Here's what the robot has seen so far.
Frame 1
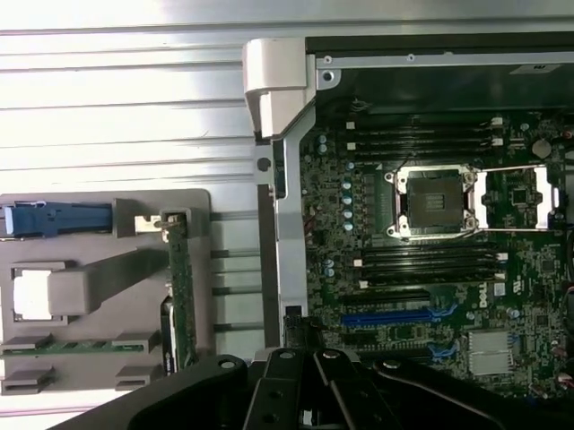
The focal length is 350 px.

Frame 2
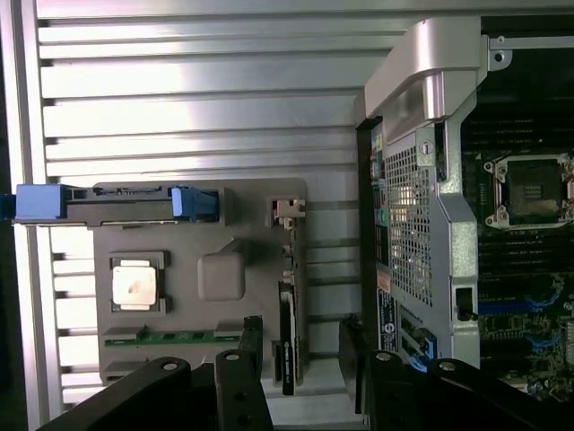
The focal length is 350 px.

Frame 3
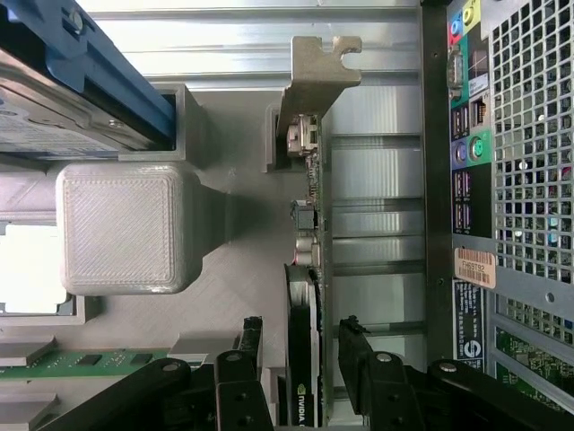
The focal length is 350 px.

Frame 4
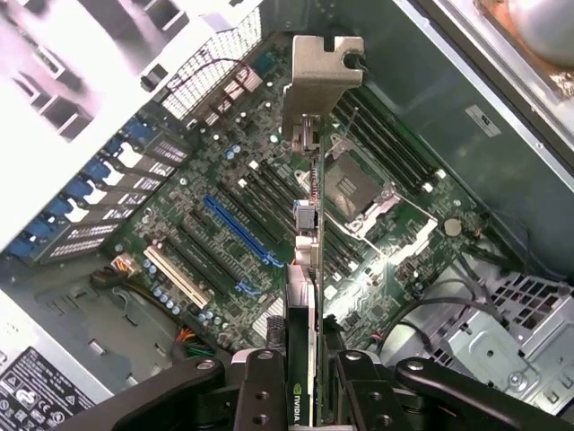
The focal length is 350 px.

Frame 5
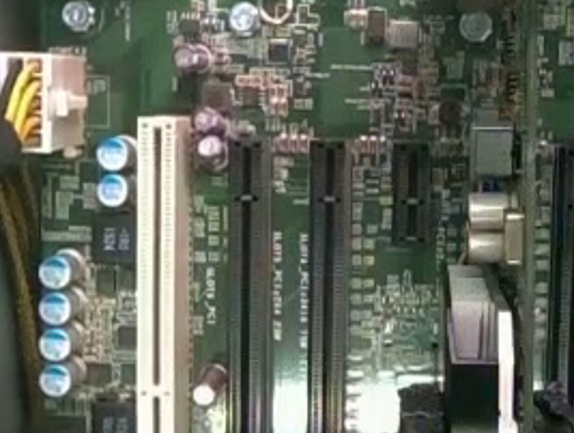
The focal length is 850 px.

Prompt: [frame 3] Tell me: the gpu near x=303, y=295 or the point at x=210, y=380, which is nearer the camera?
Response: The point at x=210, y=380.

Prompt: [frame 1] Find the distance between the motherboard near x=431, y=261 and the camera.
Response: The depth is 362 millimeters.

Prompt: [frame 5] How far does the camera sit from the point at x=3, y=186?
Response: Maybe 218 millimeters.

